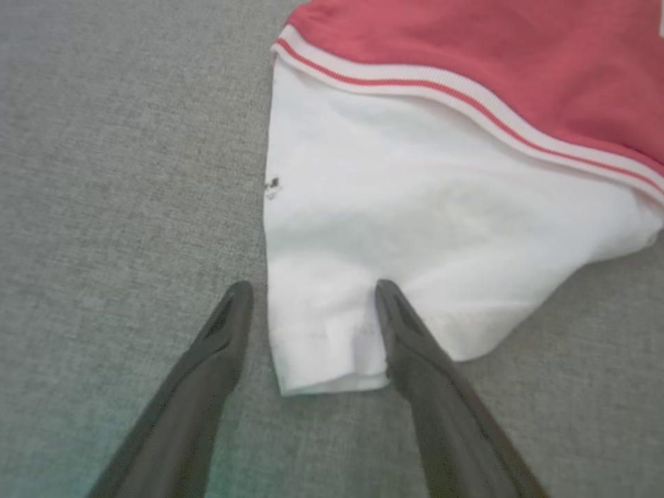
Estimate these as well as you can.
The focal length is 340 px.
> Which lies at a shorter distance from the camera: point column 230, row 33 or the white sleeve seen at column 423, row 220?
The white sleeve seen at column 423, row 220.
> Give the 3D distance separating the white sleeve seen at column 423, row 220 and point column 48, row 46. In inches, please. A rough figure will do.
6 inches.
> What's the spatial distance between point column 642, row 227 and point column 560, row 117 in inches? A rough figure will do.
2 inches.
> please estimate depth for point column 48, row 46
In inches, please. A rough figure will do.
5 inches.
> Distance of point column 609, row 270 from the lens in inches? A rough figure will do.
5 inches.
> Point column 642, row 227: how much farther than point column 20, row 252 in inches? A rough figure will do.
1 inch.
